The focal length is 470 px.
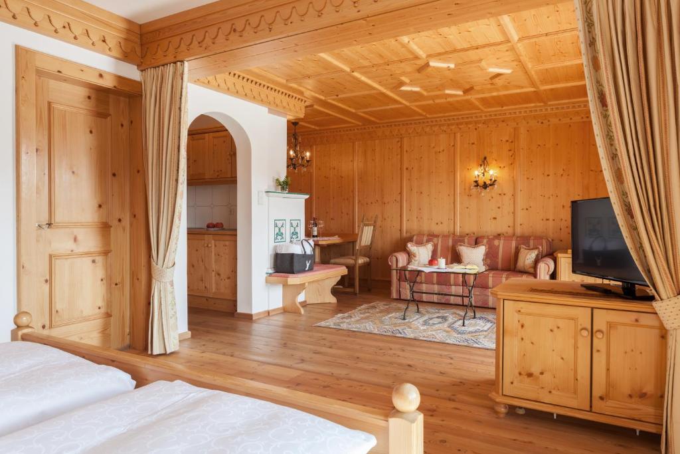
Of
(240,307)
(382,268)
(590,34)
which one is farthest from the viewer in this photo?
(382,268)

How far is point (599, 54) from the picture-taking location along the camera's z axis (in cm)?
237

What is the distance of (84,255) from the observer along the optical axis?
389cm

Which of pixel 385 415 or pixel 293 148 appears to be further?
pixel 293 148

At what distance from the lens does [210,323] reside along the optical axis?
17.7 feet

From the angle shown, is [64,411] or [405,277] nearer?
[64,411]

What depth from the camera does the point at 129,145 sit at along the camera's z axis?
423cm

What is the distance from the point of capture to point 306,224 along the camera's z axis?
9312 mm

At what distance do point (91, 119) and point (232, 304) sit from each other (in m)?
2.87

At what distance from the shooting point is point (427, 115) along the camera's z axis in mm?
7527

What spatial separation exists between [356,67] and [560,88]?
2766 millimetres

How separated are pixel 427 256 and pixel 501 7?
4.75m

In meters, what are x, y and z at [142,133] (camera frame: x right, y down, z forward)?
(-1.76, -0.83, 4.15)

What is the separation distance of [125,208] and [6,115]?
4.04 feet

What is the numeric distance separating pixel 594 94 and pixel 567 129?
4994 millimetres

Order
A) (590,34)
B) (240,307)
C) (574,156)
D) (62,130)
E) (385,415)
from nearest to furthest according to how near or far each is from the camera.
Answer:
(385,415)
(590,34)
(62,130)
(240,307)
(574,156)

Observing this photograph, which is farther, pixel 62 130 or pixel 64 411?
pixel 62 130

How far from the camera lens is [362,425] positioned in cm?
132

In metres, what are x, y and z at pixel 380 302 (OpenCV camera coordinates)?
(0.58, 1.08, 6.71)

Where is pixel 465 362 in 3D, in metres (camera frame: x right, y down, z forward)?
(1.07, 1.15, 3.97)

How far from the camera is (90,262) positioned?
3.95m

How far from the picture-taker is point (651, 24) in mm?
2234

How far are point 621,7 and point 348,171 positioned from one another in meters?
6.48
